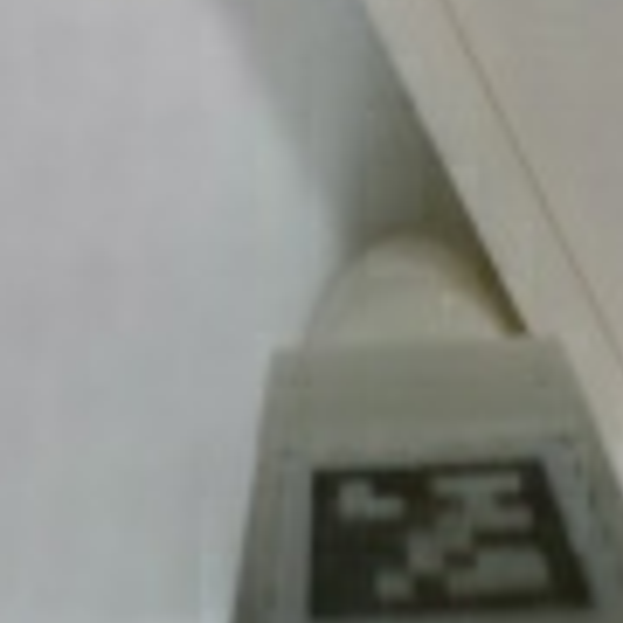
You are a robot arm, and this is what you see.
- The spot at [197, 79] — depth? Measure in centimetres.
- Approximately 14.9 cm.
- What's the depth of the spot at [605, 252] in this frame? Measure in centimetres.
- Approximately 12.2 cm.
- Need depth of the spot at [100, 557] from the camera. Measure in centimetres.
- Approximately 15.6 cm.
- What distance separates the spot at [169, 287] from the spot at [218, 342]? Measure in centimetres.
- Approximately 0.8 cm.
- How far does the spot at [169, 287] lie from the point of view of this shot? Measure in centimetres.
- Approximately 15.2 cm.
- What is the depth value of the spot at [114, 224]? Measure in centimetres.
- Approximately 15.1 cm.
